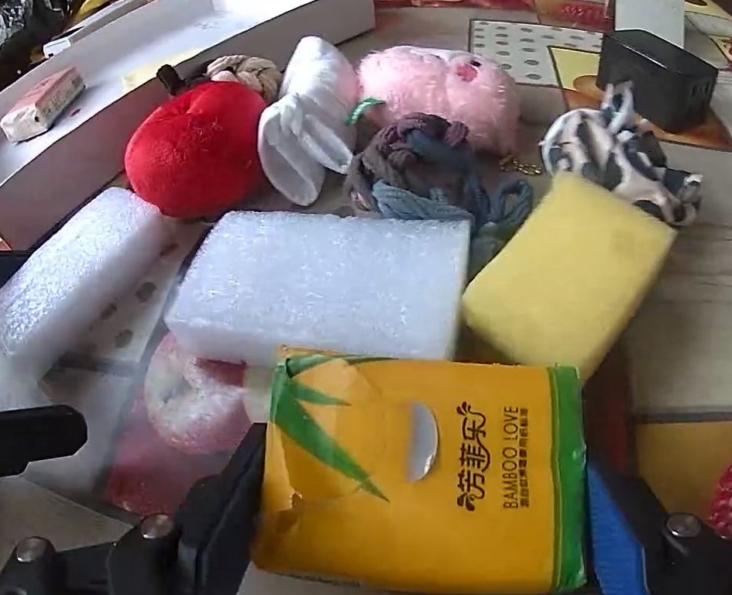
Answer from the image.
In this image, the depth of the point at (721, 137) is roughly 7.8 inches.
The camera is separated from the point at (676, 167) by 7.3 inches.
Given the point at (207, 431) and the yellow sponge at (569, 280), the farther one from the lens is the point at (207, 431).
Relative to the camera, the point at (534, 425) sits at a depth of 3.6 inches.
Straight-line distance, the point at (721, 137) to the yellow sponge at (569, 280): 7.3 inches.
